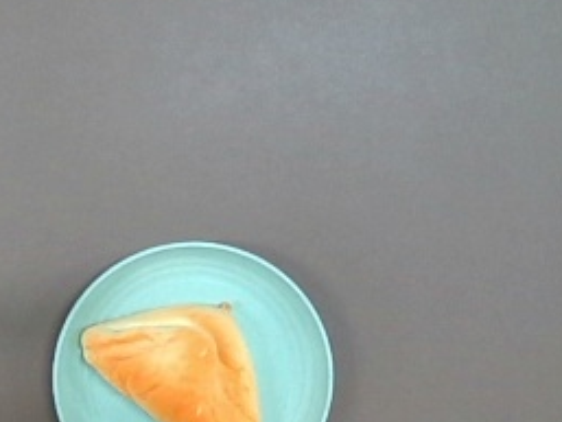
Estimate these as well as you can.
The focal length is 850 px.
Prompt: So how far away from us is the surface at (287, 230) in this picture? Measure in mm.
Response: 617mm

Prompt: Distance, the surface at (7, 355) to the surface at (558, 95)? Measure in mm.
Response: 436mm

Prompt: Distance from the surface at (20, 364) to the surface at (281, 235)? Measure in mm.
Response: 213mm

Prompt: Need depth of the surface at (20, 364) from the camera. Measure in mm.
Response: 596mm

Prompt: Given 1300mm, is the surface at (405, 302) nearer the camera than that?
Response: yes

